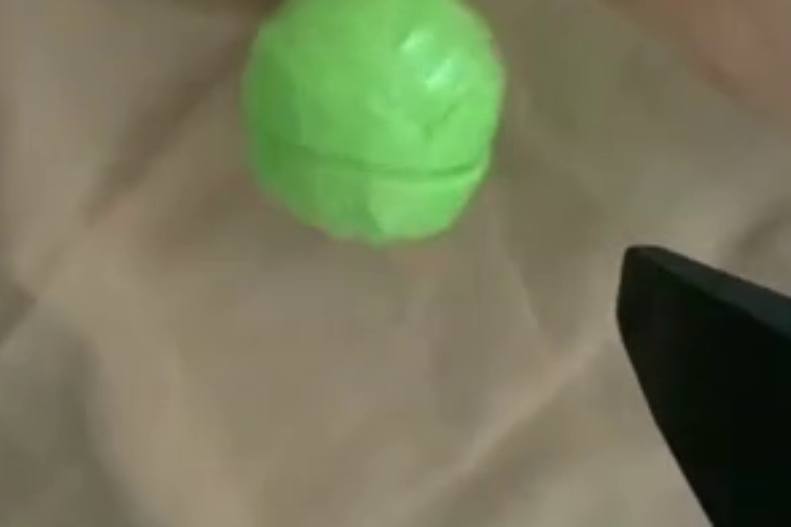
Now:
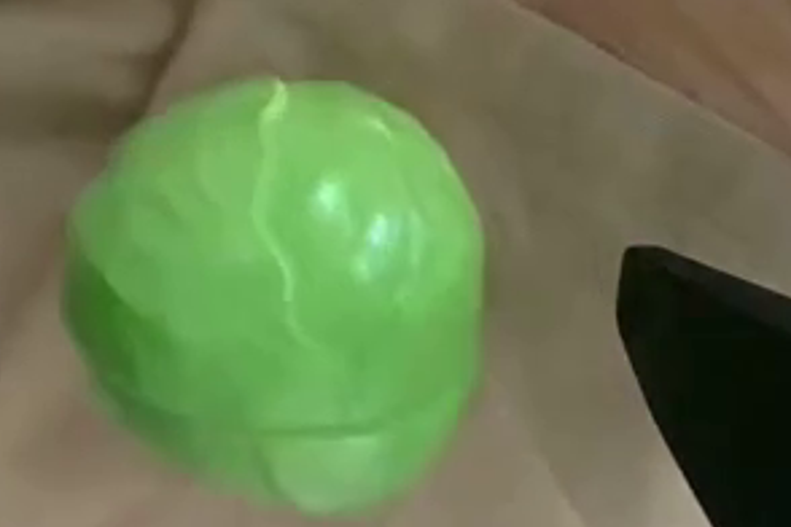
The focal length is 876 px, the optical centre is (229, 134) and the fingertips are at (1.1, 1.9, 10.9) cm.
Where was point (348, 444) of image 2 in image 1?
[414, 187]
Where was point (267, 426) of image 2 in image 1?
[372, 163]
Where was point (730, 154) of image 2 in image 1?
[667, 73]
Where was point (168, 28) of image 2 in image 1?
out of view
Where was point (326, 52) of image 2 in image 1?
out of view
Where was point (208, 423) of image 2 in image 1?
[336, 158]
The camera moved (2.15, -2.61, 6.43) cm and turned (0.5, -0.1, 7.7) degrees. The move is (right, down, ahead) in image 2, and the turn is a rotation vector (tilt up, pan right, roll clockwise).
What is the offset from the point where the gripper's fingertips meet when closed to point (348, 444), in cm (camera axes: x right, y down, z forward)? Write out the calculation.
In image 1: (414, 187)
Lens distortion: small
With the camera's turn undone = (414, 187) rotated by (-0.5, 0.1, -7.7) degrees = (422, 169)
Shift in y = 169 - 444 = -275 px
Pixels from centre = 169 - 134 = 35 px
Depth = (focal length * move down - pixels from centre * move ahead) / shift = (876 * (-2.61) - 35 * 6.43) / (-275) = (-2286.36 - 225.05) / (-275) = -2511.41 / (-275) = 9.1 cm
Right of the camera = (x - centre x) * depth / focal length = (348 - 229) * 9.1 / 876 = 1.2 cm
Down from the camera = (y - centre y) * depth / focal length = (444 - 134) * 9.1 / 876 = 3.2 cm
Offset = (right, down, depth) - fingertips = (1.2, 3.2, 9.1) - (1.1, 1.9, 10.9) = (0.1, 1.3, -1.8) cm
Between the fingers? yes
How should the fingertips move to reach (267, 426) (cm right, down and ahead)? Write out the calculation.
In image 1: (372, 163)
Lens distortion: small
With the camera's turn undone = (372, 163) rotated by (-0.5, 0.1, -7.7) degrees = (377, 151)
Shift in y = 151 - 426 = -275 px
Pixels from centre = 151 - 134 = 17 px
Depth = (focal length * move down - pixels from centre * move ahead) / shift = (876 * (-2.61) - 17 * 6.43) / (-275) = (-2286.36 - 109.31) / (-275) = -2395.67 / (-275) = 8.7 cm
Right of the camera = (x - centre x) * depth / focal length = (267 - 229) * 8.7 / 876 = 0.4 cm
Down from the camera = (y - centre y) * depth / focal length = (426 - 134) * 8.7 / 876 = 2.9 cm
Offset = (right, down, depth) - fingertips = (0.4, 2.9, 8.7) - (1.1, 1.9, 10.9) = (-0.7, 1.0, -2.2) cm
Between the fingers? yes
